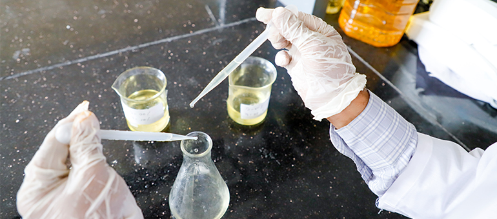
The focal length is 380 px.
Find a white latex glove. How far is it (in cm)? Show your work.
Location: (314, 61)
Edge pixels: (276, 8), (346, 106)
Size in the image = sqrt((346 - 276)**2 + (106 - 8)**2) = 120 px
True size ~ 11.7 cm
Depth = focal length * true size / size in the image = 380 * 11.7 / 120 = 37.0 cm
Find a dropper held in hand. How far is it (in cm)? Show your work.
Location: (239, 58)
Edge pixels: (190, 106), (294, 6)
Size in the image = sqrt((294 - 190)**2 + (106 - 6)**2) = 144 px
True size ~ 14.2 cm
Depth = focal length * true size / size in the image = 380 * 14.2 / 144 = 37.5 cm
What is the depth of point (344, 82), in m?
0.37
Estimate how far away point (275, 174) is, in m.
0.42
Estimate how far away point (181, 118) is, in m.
0.47
